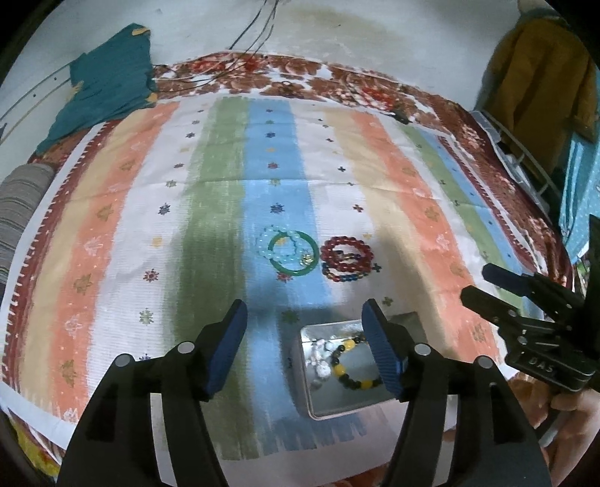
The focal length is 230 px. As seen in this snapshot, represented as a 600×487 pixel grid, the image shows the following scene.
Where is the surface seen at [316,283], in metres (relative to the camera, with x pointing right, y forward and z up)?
(0.017, 0.312, -0.050)

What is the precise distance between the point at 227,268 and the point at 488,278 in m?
0.307

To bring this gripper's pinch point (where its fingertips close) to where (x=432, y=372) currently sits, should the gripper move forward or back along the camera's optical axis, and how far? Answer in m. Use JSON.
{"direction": "back", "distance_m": 0.067}

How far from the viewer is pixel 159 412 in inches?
6.65

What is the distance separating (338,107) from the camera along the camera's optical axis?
654 mm

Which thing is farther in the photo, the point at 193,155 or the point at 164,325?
the point at 193,155

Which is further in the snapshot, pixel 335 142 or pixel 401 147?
pixel 401 147

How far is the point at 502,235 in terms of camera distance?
0.492 meters

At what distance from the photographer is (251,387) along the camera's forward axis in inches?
8.49

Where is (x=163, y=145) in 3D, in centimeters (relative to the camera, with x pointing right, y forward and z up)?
(-31.0, 40.4, 22.5)

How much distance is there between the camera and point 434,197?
48.8cm

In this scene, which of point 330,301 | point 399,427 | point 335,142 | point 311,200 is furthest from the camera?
point 335,142

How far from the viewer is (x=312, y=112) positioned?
23.23 inches

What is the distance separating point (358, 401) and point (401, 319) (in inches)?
4.40

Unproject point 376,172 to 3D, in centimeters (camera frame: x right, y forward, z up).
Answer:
(16.2, 47.9, 16.7)

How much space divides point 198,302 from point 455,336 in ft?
1.270

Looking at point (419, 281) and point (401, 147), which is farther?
point (401, 147)

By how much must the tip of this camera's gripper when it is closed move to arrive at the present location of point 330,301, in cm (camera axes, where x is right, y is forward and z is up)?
(3.6, 17.1, -3.7)

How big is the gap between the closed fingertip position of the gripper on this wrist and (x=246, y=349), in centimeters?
15.3

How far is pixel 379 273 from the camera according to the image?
1.112 feet

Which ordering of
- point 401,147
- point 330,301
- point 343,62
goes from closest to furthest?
point 330,301 < point 401,147 < point 343,62

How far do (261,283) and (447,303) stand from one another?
0.308 metres

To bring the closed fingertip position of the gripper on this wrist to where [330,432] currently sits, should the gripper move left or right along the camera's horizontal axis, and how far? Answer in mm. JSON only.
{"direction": "right", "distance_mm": 29}

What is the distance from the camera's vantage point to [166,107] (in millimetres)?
497

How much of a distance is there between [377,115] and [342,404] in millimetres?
828

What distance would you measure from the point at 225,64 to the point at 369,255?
0.906 m

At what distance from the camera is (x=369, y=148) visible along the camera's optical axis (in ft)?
1.770
